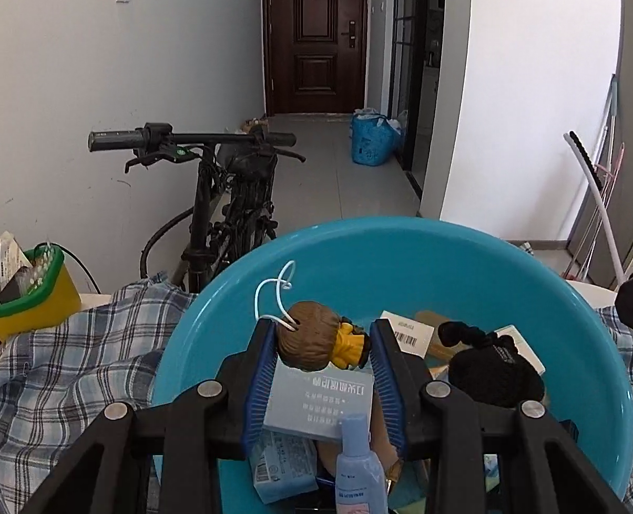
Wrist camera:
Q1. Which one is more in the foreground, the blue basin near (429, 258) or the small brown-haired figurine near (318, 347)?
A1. the small brown-haired figurine

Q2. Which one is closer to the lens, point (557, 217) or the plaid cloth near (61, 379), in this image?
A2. the plaid cloth near (61, 379)

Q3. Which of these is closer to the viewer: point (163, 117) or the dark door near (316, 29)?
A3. point (163, 117)

